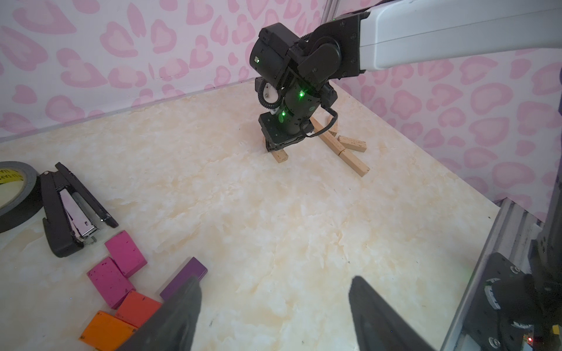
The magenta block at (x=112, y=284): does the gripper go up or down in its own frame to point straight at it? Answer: down
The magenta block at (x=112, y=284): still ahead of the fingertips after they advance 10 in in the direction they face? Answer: No.
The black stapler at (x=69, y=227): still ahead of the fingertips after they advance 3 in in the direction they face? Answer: Yes.
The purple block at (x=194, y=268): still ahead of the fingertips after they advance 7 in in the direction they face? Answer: No.
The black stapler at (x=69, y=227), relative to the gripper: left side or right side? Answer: left
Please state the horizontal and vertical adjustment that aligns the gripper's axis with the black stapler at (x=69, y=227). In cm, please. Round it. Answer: 29 left / 10 down
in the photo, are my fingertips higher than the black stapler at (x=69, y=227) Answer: No.
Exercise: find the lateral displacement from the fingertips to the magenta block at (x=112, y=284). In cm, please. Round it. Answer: 22 left
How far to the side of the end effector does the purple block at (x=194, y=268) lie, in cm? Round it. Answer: 12 left
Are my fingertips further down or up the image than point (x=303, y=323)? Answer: Up.
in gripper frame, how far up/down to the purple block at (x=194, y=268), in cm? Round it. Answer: 16 down
